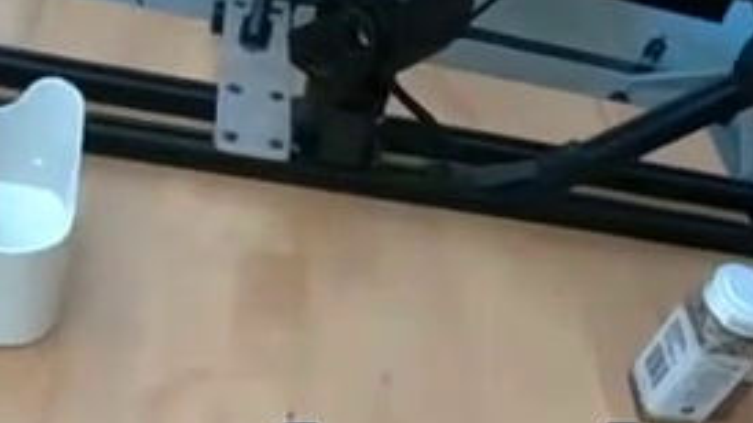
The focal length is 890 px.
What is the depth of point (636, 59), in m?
2.441
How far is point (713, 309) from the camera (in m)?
0.498
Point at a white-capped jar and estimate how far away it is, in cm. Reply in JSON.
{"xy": [715, 336], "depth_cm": 49.9}
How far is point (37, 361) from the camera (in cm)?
47.1
